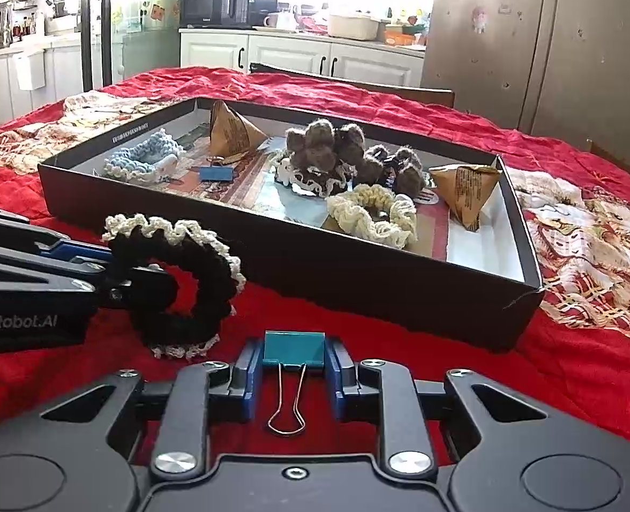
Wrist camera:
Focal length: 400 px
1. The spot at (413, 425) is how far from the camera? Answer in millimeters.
approx. 69 mm
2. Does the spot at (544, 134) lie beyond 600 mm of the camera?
yes
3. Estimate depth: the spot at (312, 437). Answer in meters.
approx. 0.139 m
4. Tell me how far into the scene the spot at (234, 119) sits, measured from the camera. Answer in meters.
approx. 0.318 m
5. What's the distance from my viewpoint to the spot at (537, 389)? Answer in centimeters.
approx. 16.5 cm
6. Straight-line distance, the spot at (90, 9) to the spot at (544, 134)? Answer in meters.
approx. 2.037 m
